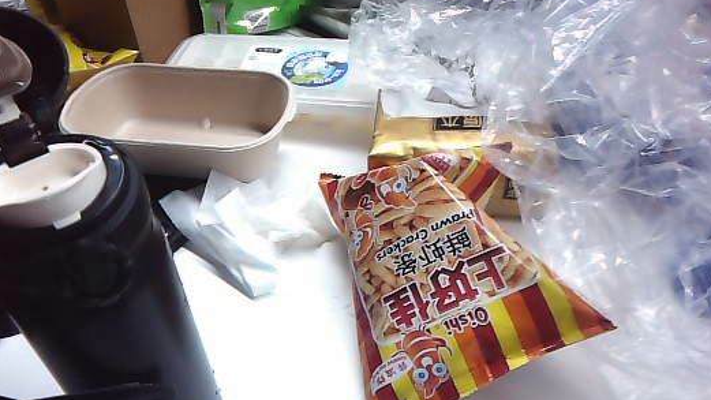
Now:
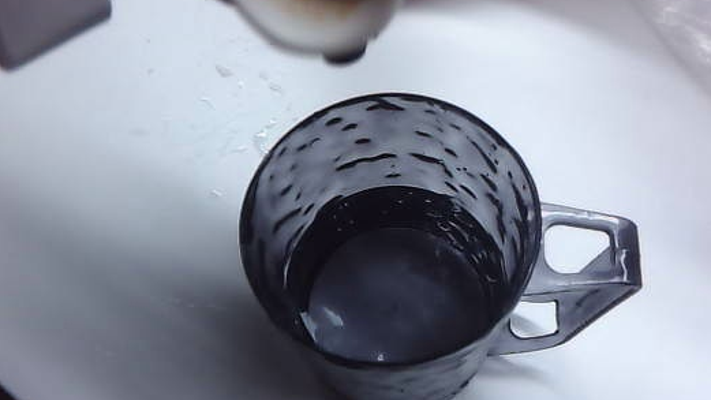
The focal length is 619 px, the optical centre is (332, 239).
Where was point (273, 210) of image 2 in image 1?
out of view
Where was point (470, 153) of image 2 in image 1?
out of view
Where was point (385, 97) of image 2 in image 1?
out of view
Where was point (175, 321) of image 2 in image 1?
out of view
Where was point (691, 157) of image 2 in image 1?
out of view
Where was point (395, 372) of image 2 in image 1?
out of view
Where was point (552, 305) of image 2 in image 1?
out of view
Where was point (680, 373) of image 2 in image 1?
out of view
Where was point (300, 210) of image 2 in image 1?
out of view
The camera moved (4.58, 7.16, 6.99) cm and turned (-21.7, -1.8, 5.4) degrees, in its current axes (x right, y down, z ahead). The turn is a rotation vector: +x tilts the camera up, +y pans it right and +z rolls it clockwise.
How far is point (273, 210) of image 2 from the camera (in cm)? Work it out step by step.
Match in image 1: out of view, so can't triangulate
Depth: about 18.0 cm
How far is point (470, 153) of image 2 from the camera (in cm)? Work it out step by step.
Match in image 1: out of view, so can't triangulate
Depth: about 17.8 cm
